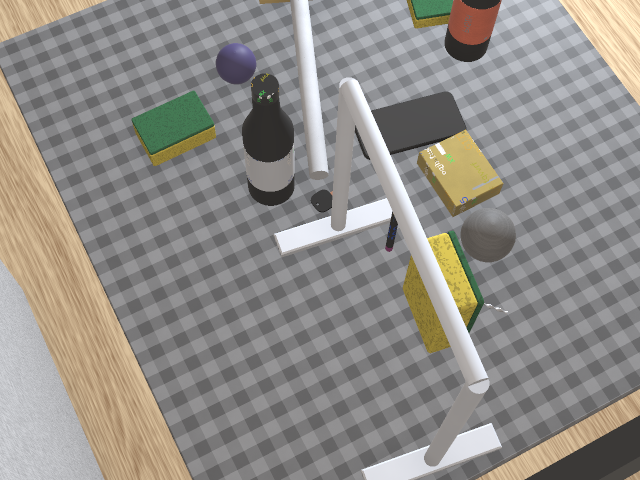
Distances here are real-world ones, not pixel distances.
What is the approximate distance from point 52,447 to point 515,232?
713 millimetres

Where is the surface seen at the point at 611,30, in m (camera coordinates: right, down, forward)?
(0.685, -0.492, 2.268)

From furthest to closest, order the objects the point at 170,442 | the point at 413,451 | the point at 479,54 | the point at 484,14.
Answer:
the point at 170,442 > the point at 479,54 > the point at 484,14 > the point at 413,451

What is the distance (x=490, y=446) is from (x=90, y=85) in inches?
27.44

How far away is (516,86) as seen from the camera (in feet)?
4.28

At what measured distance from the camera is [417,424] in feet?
3.66

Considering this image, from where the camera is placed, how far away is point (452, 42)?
1.30 meters

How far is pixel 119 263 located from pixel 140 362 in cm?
13.1

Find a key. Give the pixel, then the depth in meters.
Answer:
(322, 200), 1.227 meters

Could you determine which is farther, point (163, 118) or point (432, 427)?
point (163, 118)

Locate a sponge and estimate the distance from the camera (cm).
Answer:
(456, 285), 84.6 cm

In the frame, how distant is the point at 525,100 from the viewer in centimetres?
129.6

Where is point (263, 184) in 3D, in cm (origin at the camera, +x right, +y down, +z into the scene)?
(-6.9, -6.7, 117.4)

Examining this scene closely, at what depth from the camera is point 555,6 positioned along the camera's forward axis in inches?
53.55

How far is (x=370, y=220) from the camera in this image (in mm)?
1207

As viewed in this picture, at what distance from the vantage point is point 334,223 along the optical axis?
1.18 meters

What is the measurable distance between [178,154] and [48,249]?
34.23 inches

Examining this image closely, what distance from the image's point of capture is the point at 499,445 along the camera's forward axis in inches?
43.08

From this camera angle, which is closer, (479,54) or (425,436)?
(425,436)
